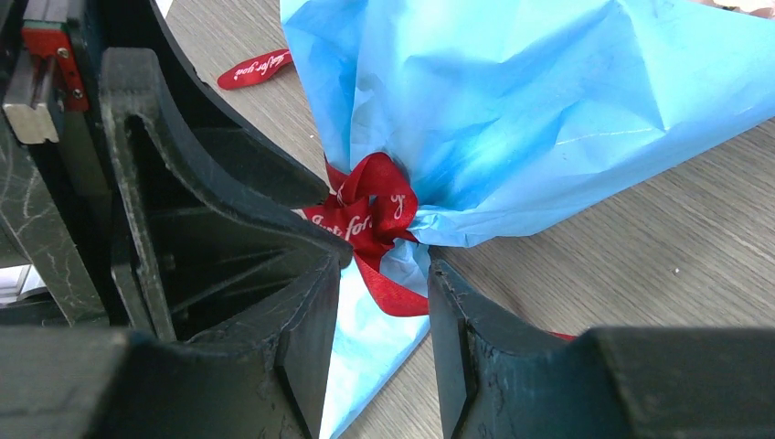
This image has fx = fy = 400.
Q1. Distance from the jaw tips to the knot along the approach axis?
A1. I'd say 1.9 inches.

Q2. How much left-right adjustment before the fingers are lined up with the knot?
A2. Looks like 0.3 inches to the left.

